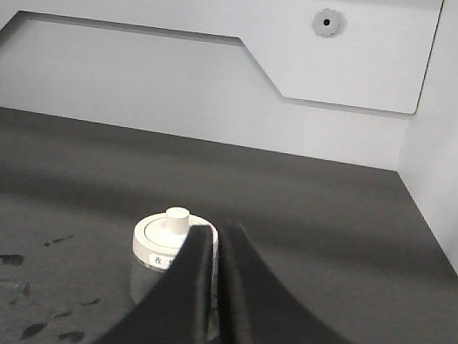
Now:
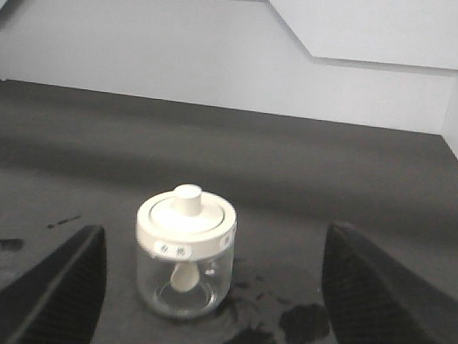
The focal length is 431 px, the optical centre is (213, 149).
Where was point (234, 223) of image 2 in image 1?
[217, 241]
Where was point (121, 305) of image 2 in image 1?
[115, 312]
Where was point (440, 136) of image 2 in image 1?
[396, 172]
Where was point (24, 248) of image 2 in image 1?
[25, 262]
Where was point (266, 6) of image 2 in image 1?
[242, 50]
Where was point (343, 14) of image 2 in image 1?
[311, 61]
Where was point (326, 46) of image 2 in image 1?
[296, 88]
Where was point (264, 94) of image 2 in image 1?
[239, 128]
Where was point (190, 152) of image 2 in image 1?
[172, 180]
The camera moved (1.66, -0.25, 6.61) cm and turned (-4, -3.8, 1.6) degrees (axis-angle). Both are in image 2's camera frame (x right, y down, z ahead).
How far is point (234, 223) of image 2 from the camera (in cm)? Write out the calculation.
Same point in image 1: (217, 241)
Lens distortion: small
With the camera's turn undone = (217, 241) rotated by (4, 3.8, -1.6) degrees = (248, 210)
Disparity in x = 248 - 234 = 14 px
Pixels from centre = 248 - 213 = 35 px
Depth = (focal length · move right - pixels from centre · move ahead) / disparity = (431 · 1.66 - 35 · 6.61) / 14 = (715.46 - 231.35) / 14 = 484.11 / 14 = 34.6 cm
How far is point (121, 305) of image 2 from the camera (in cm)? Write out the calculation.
Same point in image 1: (115, 312)
Lens distortion: small
With the camera's turn undone = (115, 312) rotated by (4, 3.8, -1.6) degrees = (151, 279)
Disparity in x = 151 - 121 = 30 px
Pixels from centre = 151 - 213 = -62 px
Depth = (focal length · move right - pixels from centre · move ahead) / disparity = (431 · 1.66 - (-62) · 6.61) / 30 = (715.46 - (-409.82)) / 30 = 1125.28 / 30 = 37.5 cm
